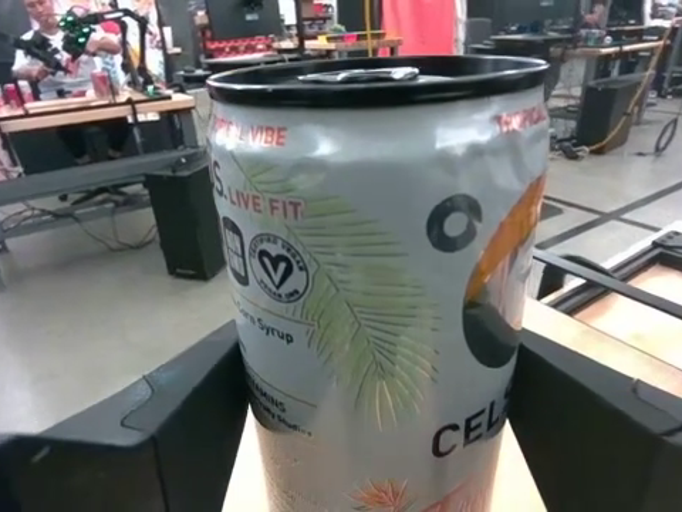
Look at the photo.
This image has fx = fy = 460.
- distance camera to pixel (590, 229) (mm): 2670
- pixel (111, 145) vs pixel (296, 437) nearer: pixel (296, 437)
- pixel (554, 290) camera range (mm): 585
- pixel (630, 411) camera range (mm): 64
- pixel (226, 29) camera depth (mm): 2771
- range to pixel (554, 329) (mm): 265
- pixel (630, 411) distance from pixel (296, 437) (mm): 51
